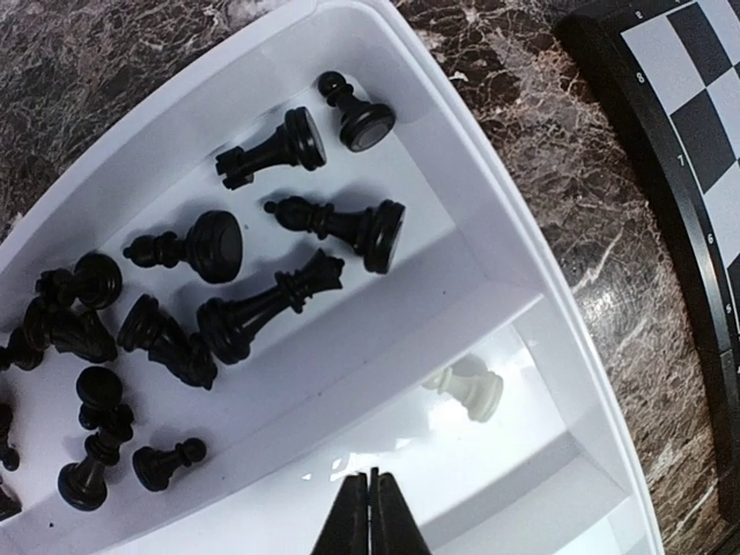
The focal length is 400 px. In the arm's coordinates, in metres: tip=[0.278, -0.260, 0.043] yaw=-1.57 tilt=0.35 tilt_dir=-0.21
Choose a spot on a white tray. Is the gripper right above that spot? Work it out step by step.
White tray: at (327, 404)
Where the gripper would land: (363, 444)
Gap right in the image ≈ -0.010 m
Gap up in the image ≈ 0.020 m
Image right, in the arm's axes = (cos(yaw), sin(yaw)) = (cos(-1.57), sin(-1.57)) = (0.001, -1.000)
Image up, in the arm's axes = (-sin(yaw), cos(yaw)) = (1.000, 0.001)
Move = gap right × image right + gap up × image up = -0.010 × (0.001, -1.000) + 0.020 × (1.000, 0.001) = (0.020, 0.010) m
Target = tip + move = (0.278, -0.260) + (0.020, 0.010) = (0.298, -0.250) m
Length of the move = √(0.020² + 0.010²) = 0.022 m
Lined up (within 0.02 m)? 0.022 ≥ 0.02, so no
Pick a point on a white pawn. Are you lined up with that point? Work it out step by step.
White pawn: at (479, 392)
Where the gripper would land: (363, 444)
Gap right in the image ≈ 0.036 m
Gap up in the image ≈ 0.016 m
Image right, in the arm's axes = (cos(yaw), sin(yaw)) = (cos(-1.57), sin(-1.57)) = (0.001, -1.000)
Image up, in the arm's axes = (-sin(yaw), cos(yaw)) = (1.000, 0.001)
Move = gap right × image right + gap up × image up = 0.036 × (0.001, -1.000) + 0.016 × (1.000, 0.001) = (0.016, -0.036) m
Target = tip + move = (0.278, -0.260) + (0.016, -0.036) = (0.294, -0.296) m
Length of the move = √(0.016² + (-0.036)²) = 0.039 m
Lined up (within 0.02 m)? 0.039 ≥ 0.02, so no
